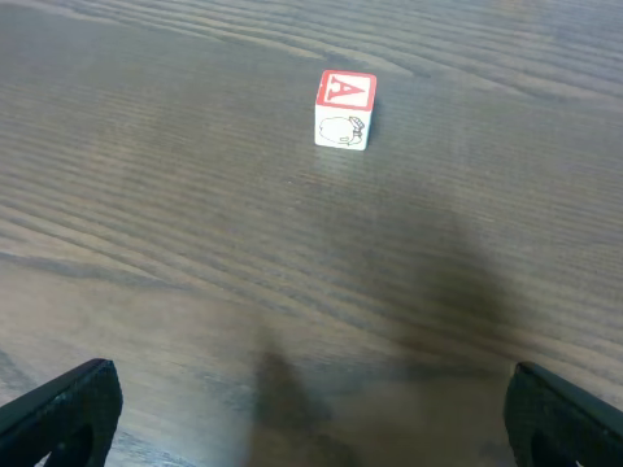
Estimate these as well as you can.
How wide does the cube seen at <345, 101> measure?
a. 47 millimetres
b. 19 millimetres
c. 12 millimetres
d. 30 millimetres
d
